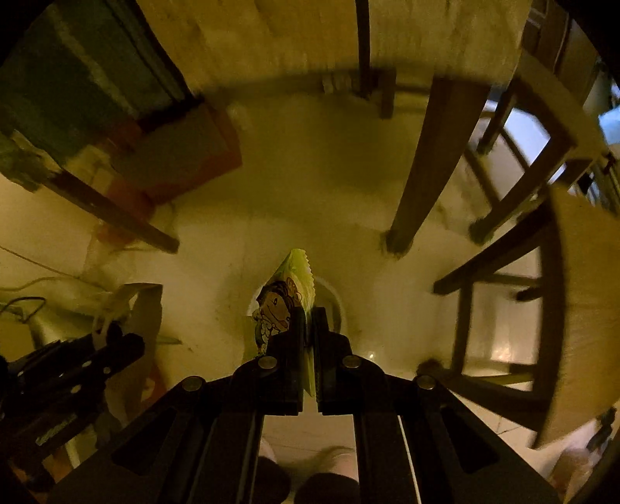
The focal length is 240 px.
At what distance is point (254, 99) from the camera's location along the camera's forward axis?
2.751ft

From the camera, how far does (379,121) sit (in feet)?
2.295

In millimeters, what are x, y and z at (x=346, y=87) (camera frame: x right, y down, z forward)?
(170, -666, 751)

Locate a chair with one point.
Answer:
(554, 295)

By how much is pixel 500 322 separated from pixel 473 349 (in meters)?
0.116

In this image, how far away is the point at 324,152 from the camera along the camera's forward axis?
68.9 cm

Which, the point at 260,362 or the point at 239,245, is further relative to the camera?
the point at 239,245

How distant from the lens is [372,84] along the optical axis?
2.255ft

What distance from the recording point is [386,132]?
2.237 feet

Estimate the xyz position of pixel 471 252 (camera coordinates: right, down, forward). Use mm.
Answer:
(458, -11, 534)

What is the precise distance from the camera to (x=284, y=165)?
69.7 cm

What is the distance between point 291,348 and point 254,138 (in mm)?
826

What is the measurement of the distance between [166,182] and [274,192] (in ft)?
1.122

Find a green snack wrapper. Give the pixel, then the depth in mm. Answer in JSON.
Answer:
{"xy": [287, 299], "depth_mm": 127}

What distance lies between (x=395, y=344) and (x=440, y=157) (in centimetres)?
42.9

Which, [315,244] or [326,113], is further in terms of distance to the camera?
[326,113]

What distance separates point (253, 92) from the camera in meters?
0.797

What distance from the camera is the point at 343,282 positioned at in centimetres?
57.1

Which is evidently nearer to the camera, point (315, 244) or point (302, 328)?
point (302, 328)
